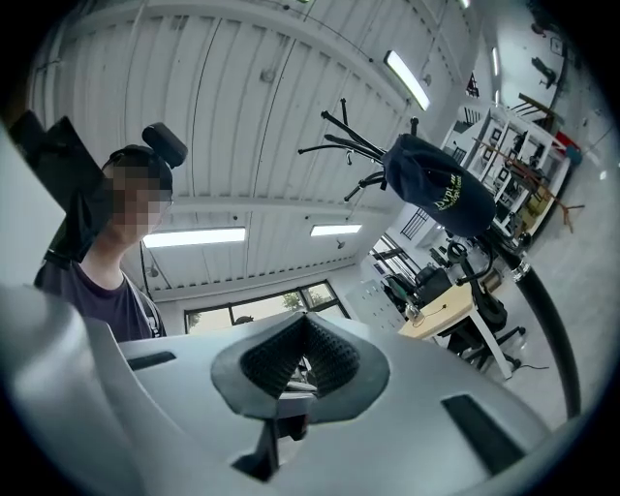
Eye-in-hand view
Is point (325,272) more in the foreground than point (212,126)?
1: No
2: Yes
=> 1
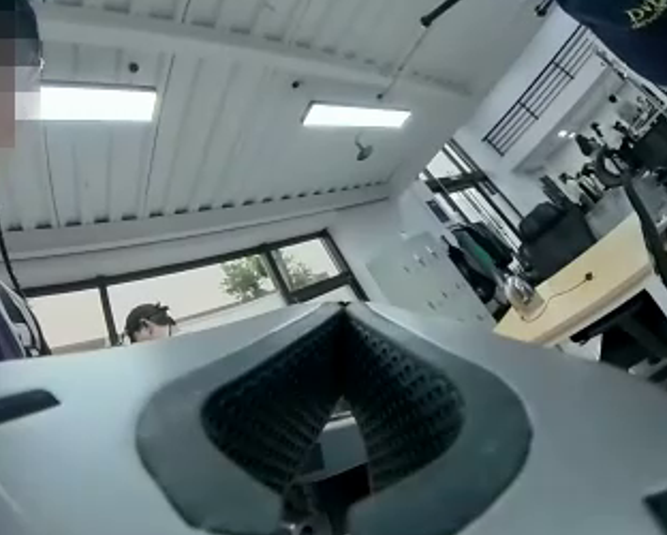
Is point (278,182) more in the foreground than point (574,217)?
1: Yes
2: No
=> 2
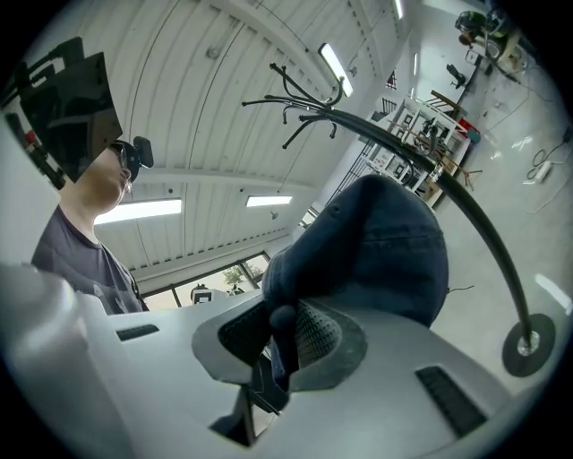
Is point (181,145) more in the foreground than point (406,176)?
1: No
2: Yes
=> 2
